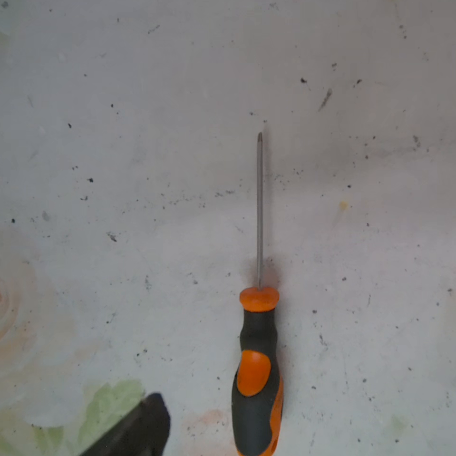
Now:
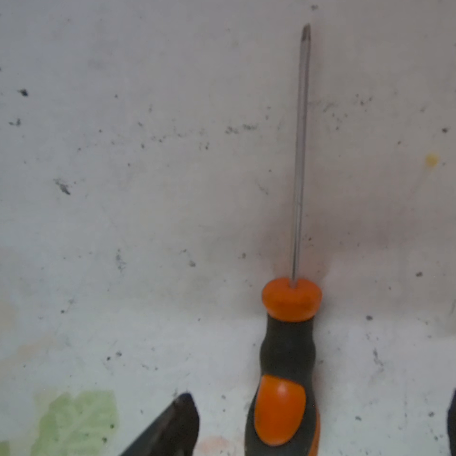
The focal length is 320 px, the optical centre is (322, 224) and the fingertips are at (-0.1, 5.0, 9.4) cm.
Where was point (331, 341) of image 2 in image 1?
[290, 330]
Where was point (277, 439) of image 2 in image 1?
[252, 391]
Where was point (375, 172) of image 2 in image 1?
[309, 214]
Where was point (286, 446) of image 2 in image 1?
[257, 396]
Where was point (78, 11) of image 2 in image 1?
[126, 131]
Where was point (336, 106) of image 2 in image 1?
[282, 176]
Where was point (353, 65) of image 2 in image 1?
[290, 152]
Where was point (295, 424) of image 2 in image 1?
[264, 380]
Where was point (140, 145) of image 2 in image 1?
[162, 207]
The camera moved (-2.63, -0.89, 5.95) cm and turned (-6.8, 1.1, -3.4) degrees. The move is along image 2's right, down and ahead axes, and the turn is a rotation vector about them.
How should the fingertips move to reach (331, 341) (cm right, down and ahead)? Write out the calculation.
Same point in image 1: (290, 330)
Lens distortion: small
Without the rotation = (290, 330) rotated by (6.8, -1.1, 3.4) degrees = (280, 287)
Parallax in y = 287 - 341 = -54 px
Pixels from centre = 287 - 224 = 63 px
Depth = (focal length * move down - pixels from centre * move ahead) / parallax = (320 * (-0.89) - 63 * 5.95) / (-54) = (-284.8 - 374.85) / (-54) = -659.65 / (-54) = 12.2 cm
Right of the camera ~ 0.4 cm
Down from the camera ~ 4.2 cm
Offset = (right, down, depth) - fingertips = (0.4, 4.2, 12.2) - (-0.1, 5.0, 9.4) = (0.5, -0.8, 2.8) cm
Would the fingertips close on that exact spot? no
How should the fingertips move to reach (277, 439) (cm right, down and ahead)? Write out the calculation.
Same point in image 1: (252, 391)
Lens distortion: small
Without the rotation = (252, 391) rotated by (6.8, -1.1, 3.4) degrees = (241, 342)
Parallax in y = 342 - 439 = -97 px
Pixels from centre = 342 - 224 = 118 px
Depth = (focal length * move down - pixels from centre * move ahead) / parallax = (320 * (-0.89) - 118 * 5.95) / (-97) = (-284.8 - 702.1) / (-97) = -986.9 / (-97) = 10.2 cm
Right of the camera ~ -1.4 cm
Down from the camera ~ 6.4 cm
Offset = (right, down, depth) - fingertips = (-1.4, 6.4, 10.2) - (-0.1, 5.0, 9.4) = (-1.3, 1.4, 0.8) cm
Would the fingertips close on that exact spot? maybe
